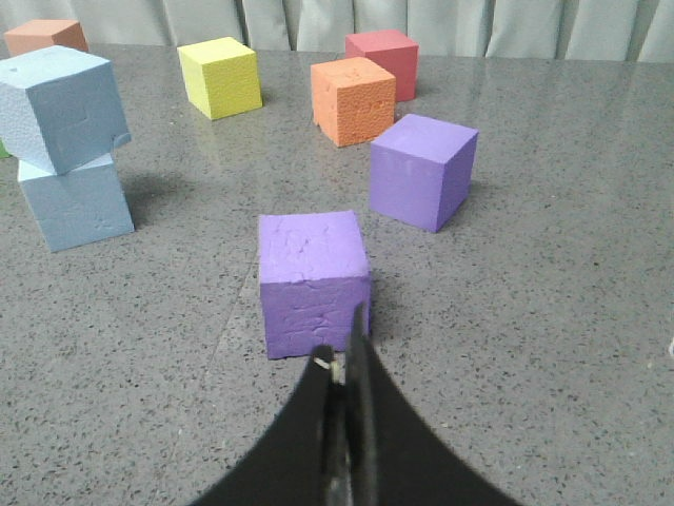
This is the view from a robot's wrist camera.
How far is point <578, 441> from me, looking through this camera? 0.257 m
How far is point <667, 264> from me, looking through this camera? 0.359 m
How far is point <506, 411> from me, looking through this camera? 0.271 m
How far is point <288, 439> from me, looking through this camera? 0.077 m
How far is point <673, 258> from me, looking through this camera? 0.364 m
